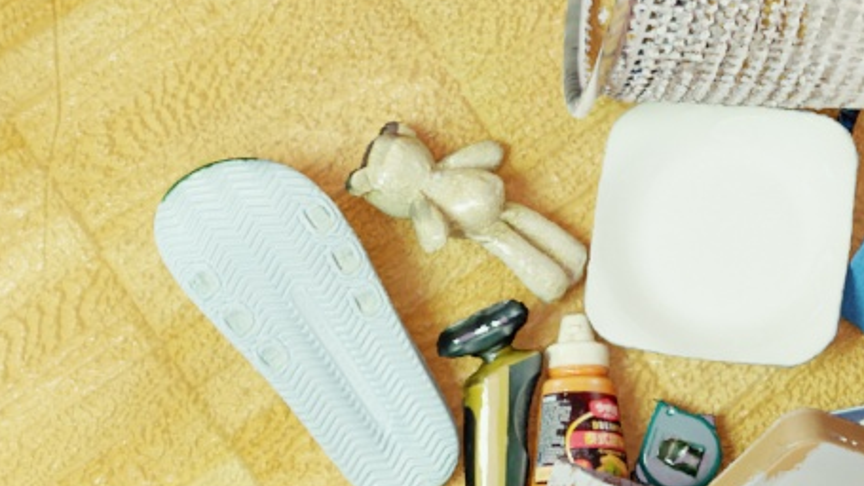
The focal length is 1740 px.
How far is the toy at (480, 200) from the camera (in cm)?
110.0
